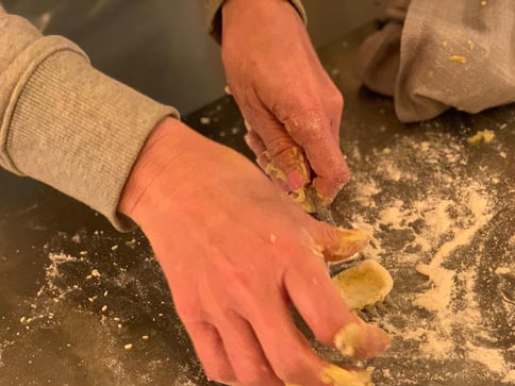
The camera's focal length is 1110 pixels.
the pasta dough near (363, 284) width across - 1.0in.
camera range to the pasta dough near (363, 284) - 26.2in.
